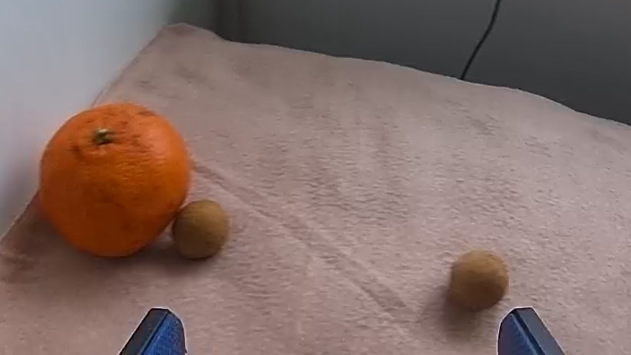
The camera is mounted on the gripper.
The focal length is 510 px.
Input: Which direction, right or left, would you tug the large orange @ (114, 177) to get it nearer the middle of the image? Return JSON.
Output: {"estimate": "right"}
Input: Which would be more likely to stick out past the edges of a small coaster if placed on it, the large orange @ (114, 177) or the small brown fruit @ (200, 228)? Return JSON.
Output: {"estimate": "the large orange"}
